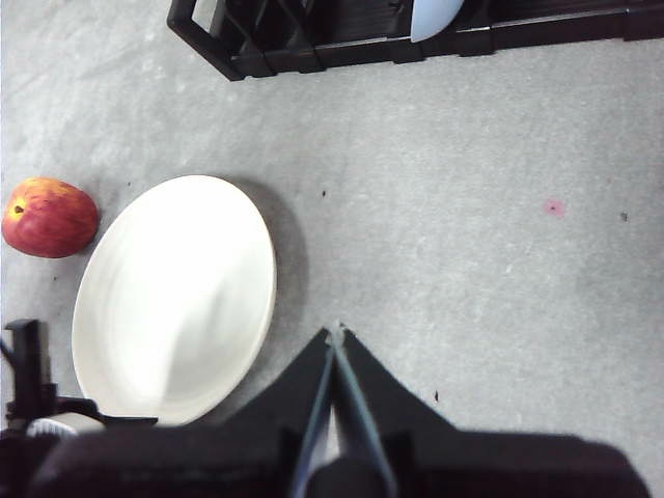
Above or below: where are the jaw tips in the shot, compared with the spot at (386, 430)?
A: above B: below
A
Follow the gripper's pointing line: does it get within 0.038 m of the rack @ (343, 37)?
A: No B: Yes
A
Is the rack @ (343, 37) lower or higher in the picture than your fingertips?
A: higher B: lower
A
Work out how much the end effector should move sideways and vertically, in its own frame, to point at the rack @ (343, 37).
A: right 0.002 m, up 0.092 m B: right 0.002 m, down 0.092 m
A
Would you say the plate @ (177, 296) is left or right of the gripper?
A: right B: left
B
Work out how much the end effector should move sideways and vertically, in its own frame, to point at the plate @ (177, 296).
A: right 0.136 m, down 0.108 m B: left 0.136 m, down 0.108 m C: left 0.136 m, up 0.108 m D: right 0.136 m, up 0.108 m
B
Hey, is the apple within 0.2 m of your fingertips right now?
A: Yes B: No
B
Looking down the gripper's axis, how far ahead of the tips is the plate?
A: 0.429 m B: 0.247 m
B
